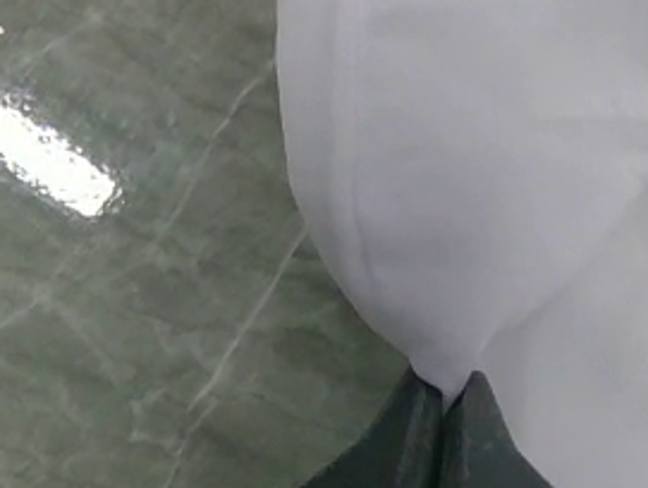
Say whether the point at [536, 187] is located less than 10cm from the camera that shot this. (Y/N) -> N
